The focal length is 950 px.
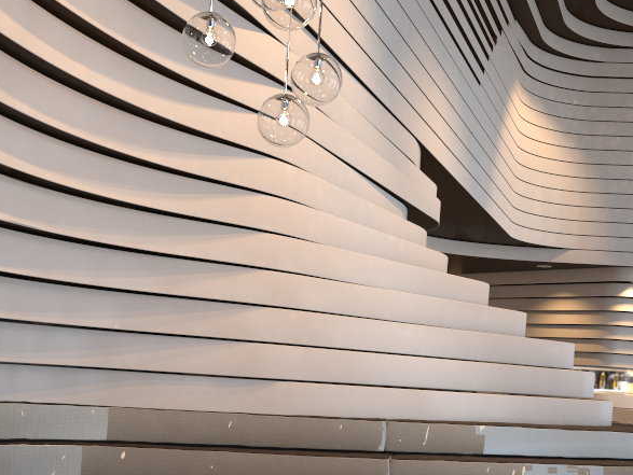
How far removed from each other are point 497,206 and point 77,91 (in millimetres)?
7299

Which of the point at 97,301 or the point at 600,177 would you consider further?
the point at 600,177

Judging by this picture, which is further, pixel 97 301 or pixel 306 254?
pixel 306 254

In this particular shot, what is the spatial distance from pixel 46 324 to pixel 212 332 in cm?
80

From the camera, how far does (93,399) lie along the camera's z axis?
14.2 ft

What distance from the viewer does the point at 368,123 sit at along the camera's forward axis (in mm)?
6026

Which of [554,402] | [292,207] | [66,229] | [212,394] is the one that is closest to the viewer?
[66,229]

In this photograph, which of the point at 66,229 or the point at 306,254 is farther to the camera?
the point at 306,254

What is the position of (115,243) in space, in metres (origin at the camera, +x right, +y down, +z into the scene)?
(-0.87, 0.03, 4.16)

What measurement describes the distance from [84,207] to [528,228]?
861 cm

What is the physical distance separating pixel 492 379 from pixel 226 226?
200cm

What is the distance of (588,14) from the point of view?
11906mm

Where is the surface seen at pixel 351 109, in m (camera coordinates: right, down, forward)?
(0.20, -0.73, 5.70)

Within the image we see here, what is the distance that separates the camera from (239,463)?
4.43 metres

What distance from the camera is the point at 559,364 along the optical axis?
6109 mm

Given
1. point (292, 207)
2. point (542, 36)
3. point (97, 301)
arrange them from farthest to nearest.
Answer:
point (542, 36), point (292, 207), point (97, 301)

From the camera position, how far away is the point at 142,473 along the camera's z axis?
14.1 feet

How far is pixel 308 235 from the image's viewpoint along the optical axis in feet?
16.2

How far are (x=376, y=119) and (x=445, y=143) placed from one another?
193cm

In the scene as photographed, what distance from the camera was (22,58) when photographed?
11.4 ft

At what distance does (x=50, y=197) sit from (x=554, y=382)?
3.45 m

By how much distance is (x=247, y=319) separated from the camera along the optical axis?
462 cm

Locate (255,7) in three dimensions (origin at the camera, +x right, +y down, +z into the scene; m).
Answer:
(-0.28, -1.02, 4.46)
